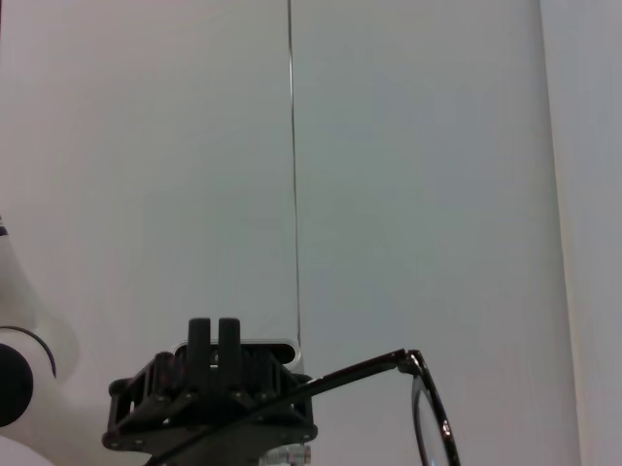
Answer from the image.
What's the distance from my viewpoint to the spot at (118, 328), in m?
0.749 metres
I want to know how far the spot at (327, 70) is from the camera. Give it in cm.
79.3 centimetres
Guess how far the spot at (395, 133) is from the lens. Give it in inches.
31.2 inches
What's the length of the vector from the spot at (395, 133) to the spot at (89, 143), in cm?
39.8 centimetres
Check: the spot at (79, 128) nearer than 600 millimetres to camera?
no
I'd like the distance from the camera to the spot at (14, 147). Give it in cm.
75.4 centimetres
